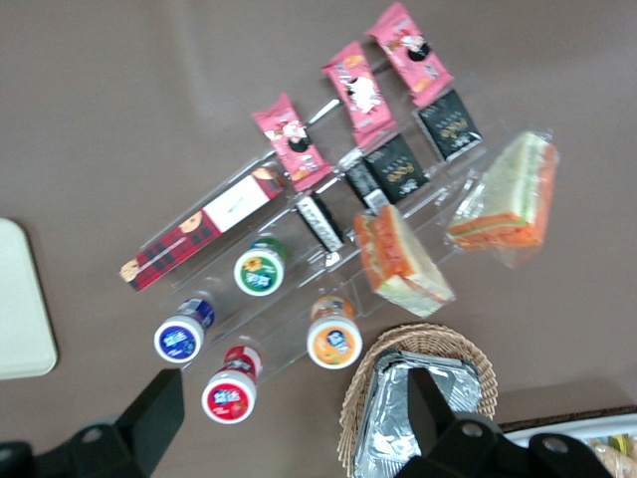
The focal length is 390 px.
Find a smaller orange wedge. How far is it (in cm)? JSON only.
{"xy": [400, 261], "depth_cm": 36.0}
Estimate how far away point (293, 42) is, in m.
0.550
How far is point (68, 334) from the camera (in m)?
0.636
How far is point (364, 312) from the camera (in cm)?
61.6
